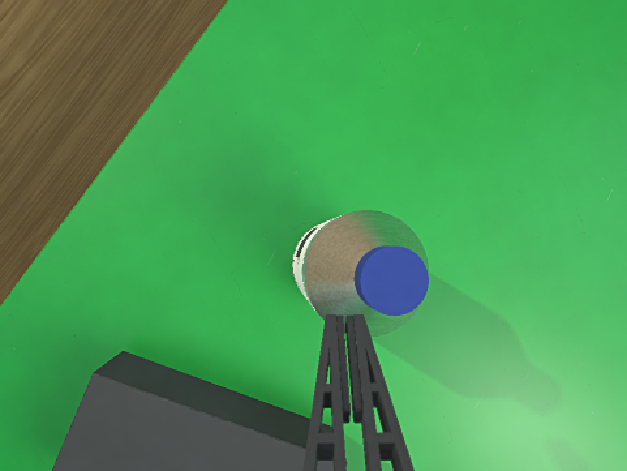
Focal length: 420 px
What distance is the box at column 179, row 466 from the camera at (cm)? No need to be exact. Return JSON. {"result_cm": 26}
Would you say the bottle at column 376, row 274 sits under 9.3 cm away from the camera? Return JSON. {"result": false}
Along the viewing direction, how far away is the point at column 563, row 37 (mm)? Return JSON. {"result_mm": 363}
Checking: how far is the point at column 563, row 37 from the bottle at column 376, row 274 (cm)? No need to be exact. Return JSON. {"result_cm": 32}
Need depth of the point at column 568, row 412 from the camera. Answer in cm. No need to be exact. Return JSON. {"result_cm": 36}
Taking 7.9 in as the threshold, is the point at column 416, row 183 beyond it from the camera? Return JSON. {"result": true}
